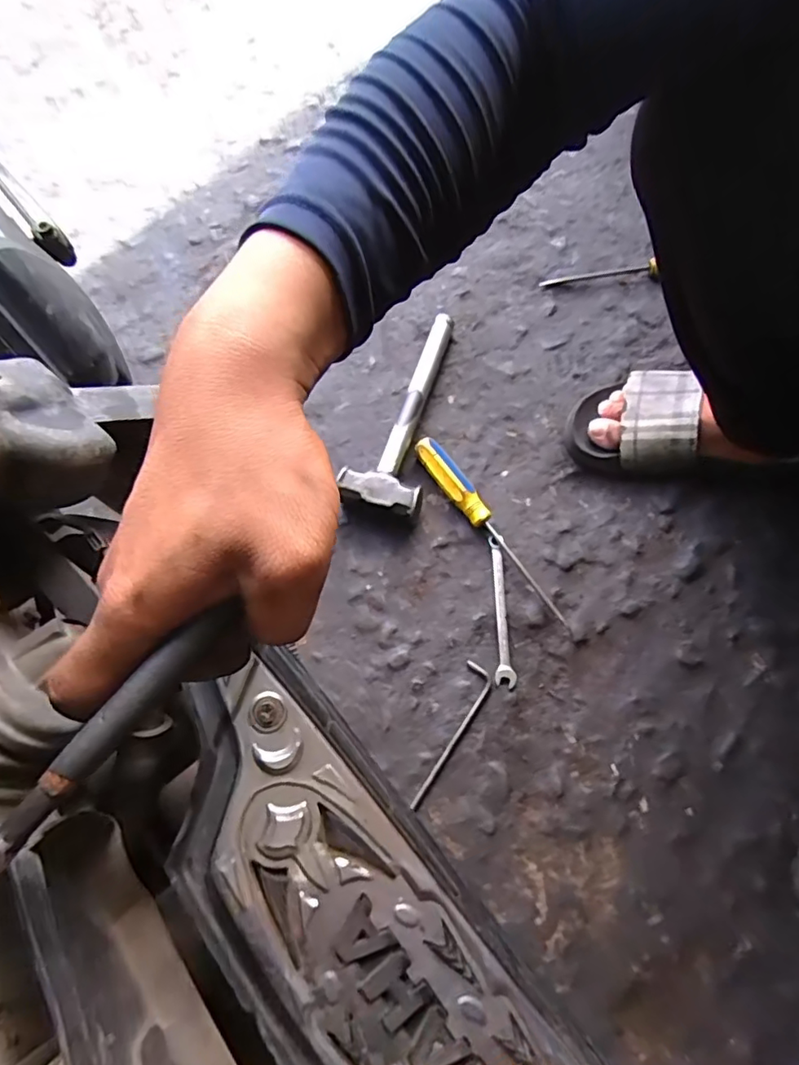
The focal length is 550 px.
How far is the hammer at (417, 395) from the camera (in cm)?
64.2
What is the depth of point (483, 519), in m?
0.576
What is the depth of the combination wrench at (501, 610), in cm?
57.2
